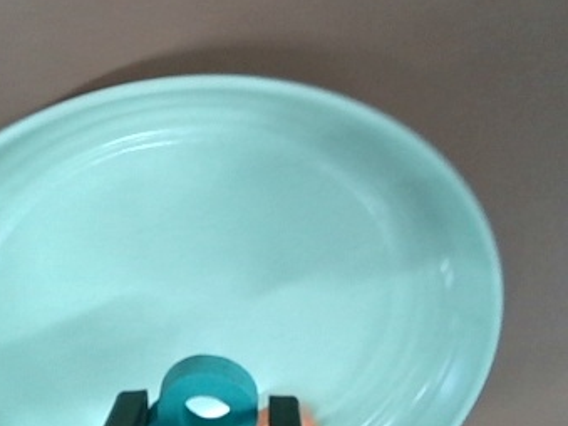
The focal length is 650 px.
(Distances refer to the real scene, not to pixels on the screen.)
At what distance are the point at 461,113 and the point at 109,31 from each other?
0.107 m

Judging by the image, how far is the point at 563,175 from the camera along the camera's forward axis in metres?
0.220

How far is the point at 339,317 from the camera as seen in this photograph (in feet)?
0.742

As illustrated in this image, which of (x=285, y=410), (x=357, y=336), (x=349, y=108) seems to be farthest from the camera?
(x=357, y=336)

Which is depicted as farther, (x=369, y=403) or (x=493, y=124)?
(x=369, y=403)

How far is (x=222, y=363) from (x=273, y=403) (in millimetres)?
15

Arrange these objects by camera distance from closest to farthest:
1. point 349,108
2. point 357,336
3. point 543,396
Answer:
1. point 349,108
2. point 357,336
3. point 543,396

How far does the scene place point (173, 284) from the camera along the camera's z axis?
20.8 centimetres

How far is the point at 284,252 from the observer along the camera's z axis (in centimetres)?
20.9

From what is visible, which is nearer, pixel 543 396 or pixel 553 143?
pixel 553 143

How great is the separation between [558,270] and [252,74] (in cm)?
13.7

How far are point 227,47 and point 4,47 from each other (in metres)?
0.059

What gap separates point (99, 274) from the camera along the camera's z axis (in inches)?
7.88

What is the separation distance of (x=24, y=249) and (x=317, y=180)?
9.0 centimetres

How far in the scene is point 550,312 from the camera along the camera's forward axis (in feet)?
0.823

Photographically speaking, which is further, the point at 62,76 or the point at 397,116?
the point at 397,116

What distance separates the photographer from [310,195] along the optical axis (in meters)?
0.199

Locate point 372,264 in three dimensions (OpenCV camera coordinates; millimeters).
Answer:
(29, 17, 216)

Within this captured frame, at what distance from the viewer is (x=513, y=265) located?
23.6 cm

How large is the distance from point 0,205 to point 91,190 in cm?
2.5

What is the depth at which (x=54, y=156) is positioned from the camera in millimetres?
175

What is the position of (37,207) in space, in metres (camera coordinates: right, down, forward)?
(-0.071, -0.002, 0.184)

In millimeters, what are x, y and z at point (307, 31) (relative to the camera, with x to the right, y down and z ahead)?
(6, -51, 179)
